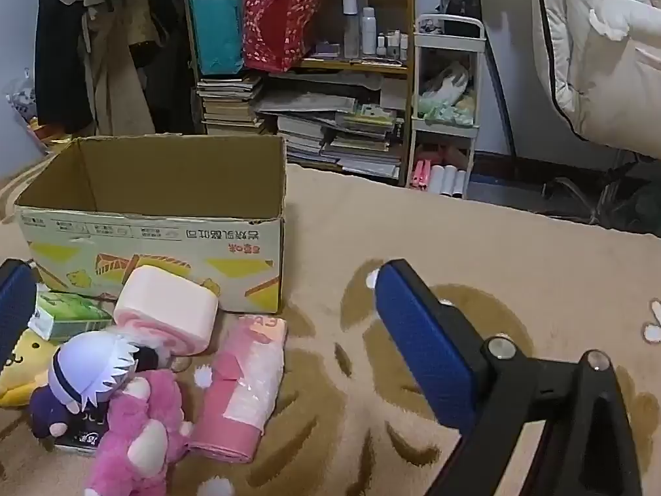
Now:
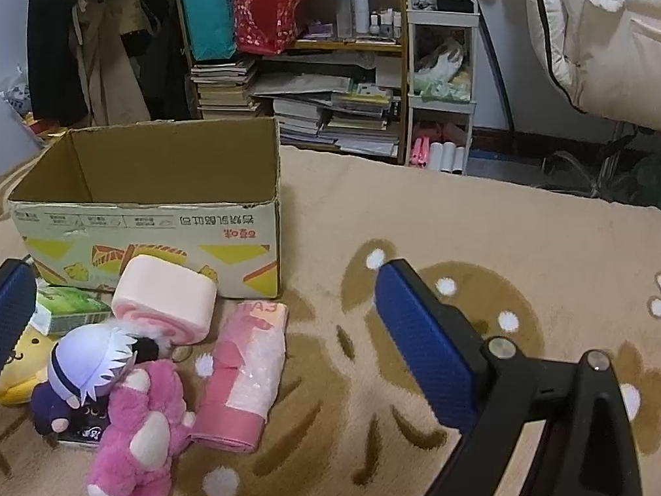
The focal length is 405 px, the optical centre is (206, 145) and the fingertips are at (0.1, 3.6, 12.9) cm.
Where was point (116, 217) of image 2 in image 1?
[123, 227]
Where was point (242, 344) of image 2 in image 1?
[242, 357]
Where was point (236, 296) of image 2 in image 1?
[237, 310]
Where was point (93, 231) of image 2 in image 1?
[99, 240]
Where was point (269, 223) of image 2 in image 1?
[273, 240]
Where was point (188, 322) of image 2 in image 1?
[189, 333]
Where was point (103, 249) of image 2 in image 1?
[108, 258]
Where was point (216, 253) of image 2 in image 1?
[219, 266]
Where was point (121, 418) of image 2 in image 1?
[120, 424]
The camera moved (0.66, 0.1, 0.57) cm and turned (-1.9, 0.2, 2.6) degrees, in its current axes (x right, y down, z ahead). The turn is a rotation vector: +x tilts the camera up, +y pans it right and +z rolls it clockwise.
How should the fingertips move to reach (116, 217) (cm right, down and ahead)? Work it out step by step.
Same point in image 1: (123, 227)
Lens distortion: small
With the camera's turn undone = (123, 227) rotated by (1.9, -0.2, -2.6) degrees = (126, 217)
Disparity in x = 126 - 116 = 10 px
Pixels from centre = 126 - 206 = -80 px
Depth = (focal length · move right - pixels from centre · move ahead) / disparity = (405 · 0.66 - (-80) · 0.57) / 10 = (267.3 - (-45.6)) / 10 = 312.9 / 10 = 31.3 cm
Right of the camera ≈ -7.1 cm
Down from the camera ≈ 5.7 cm
Offset = (right, down, depth) - fingertips = (-7.1, 5.7, 31.3) - (0.1, 3.6, 12.9) = (-7.2, 2.1, 18.4) cm
Would closing now pinch that exact spot? no
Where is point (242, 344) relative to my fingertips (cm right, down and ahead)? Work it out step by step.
Same point in image 1: (242, 357)
Lens distortion: too large to triangulate
Estimated depth ≈ 28.6 cm
Right of the camera ≈ 2.8 cm
Down from the camera ≈ 15.4 cm
Offset = (right, down, depth) - fingertips = (2.8, 15.4, 28.6) - (0.1, 3.6, 12.9) = (2.7, 11.8, 15.7) cm
Would closing now pinch that exact spot? no
